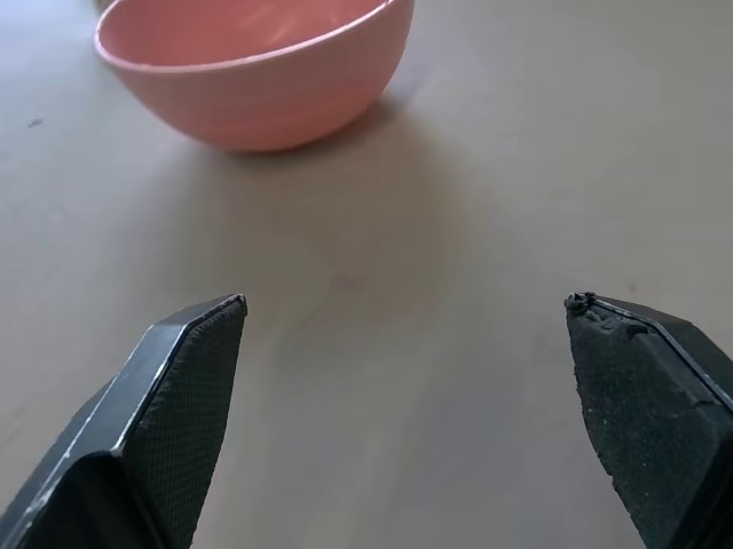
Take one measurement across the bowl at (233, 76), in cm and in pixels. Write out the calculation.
Actual span ≈ 9.9 cm
Endpoints: (117, 76), (392, 76)
Apparent span = 392 − 117 = 275 px
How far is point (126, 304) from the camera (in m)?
0.156
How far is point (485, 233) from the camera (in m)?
0.153
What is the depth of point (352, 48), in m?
0.150
